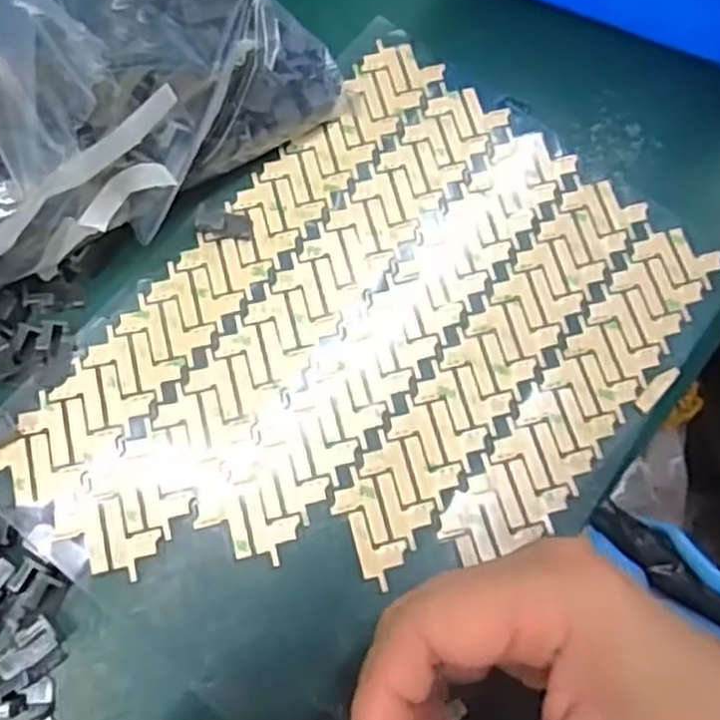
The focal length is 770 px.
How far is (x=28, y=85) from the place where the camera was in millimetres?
189

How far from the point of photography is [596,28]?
1.125ft

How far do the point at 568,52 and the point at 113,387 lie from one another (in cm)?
24.1

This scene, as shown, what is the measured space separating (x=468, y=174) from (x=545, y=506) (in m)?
0.13

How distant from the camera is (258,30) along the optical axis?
268 mm

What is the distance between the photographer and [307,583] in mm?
267

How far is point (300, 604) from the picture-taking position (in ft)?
0.87

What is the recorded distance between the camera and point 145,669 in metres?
0.26

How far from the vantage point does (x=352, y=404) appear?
11.22 inches

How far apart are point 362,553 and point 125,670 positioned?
0.09 m

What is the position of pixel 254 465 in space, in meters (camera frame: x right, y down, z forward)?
(-0.038, 0.036, 0.274)

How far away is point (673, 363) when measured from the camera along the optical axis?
30.3cm

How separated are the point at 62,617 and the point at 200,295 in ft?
0.39

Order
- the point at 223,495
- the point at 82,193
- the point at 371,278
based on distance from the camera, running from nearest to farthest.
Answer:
the point at 82,193, the point at 223,495, the point at 371,278

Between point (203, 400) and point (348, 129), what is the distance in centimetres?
12.6

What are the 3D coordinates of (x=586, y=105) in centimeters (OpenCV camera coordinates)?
(9.6, -11.0, 33.3)

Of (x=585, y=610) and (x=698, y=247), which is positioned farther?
(x=698, y=247)

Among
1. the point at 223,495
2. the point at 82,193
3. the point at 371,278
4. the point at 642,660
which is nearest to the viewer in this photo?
the point at 642,660

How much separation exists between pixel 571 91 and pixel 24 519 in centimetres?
27.5

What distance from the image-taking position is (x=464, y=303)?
0.30m

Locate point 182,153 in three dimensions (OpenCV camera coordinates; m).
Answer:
(-0.062, -0.073, 0.260)

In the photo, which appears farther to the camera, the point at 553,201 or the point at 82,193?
the point at 553,201

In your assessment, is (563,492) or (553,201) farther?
(553,201)
